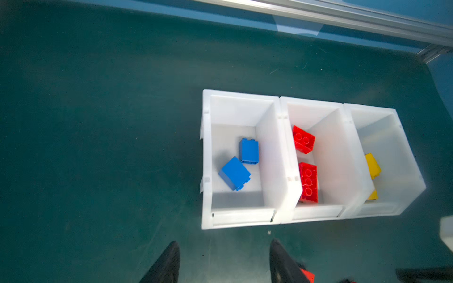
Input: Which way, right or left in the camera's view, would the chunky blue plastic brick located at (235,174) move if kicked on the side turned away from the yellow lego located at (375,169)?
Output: right
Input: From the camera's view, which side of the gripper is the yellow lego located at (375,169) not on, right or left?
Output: left
